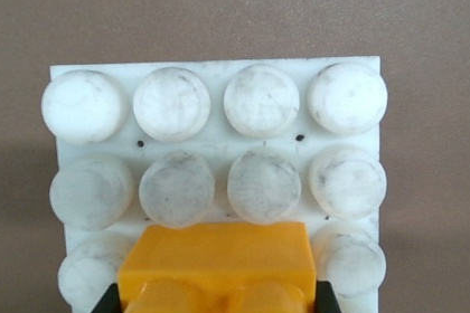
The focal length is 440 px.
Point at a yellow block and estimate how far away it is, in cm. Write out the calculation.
Position in the image: (226, 288)
Endpoints: (124, 305), (312, 305)
Size in pixels = 312 - 124 = 188 px
Actual size ≈ 5.8 cm
Distance = focal length * actual size / size in pixels = 440 * 5.8 / 188 = 13.6 cm
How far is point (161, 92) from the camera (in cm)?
15.1
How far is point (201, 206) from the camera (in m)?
0.16
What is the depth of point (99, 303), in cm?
14.0
